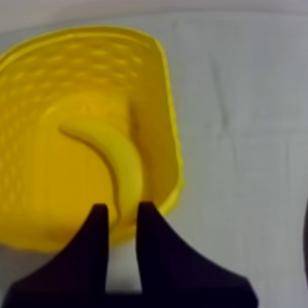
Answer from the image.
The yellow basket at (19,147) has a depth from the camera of 36.2 centimetres.
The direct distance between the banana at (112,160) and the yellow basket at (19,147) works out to 11.6 centimetres.
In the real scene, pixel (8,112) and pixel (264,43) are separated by 38.4 centimetres, point to point.
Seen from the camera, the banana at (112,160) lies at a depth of 38.1 centimetres.
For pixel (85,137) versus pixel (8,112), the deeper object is pixel (85,137).
